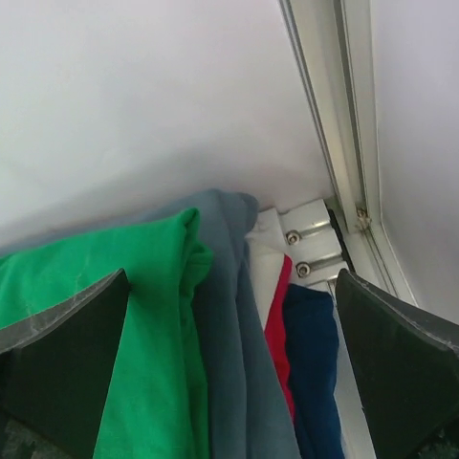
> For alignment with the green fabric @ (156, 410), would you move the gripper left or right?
Left.
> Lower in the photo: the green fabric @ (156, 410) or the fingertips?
The green fabric @ (156, 410).
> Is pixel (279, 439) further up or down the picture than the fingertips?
Down.
